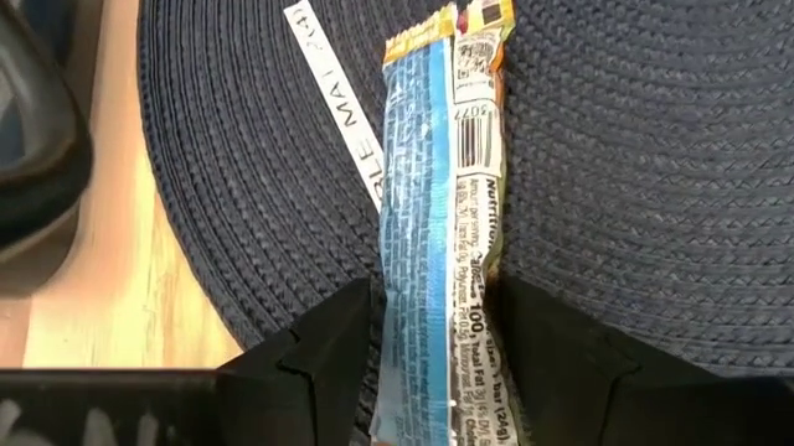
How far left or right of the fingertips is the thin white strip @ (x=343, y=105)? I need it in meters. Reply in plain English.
The side-to-side move that centers the gripper on the thin white strip @ (x=343, y=105) is 0.029m left.
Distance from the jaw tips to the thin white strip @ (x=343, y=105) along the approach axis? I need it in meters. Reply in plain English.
The approach-axis offset between the TCP and the thin white strip @ (x=343, y=105) is 0.040m.
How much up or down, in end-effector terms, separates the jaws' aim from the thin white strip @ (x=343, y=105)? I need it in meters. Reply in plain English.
Relative to where the jaws point in the wrist view, the thin white strip @ (x=343, y=105) is 0.048m up.
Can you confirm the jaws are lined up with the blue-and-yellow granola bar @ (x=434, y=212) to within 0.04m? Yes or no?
yes
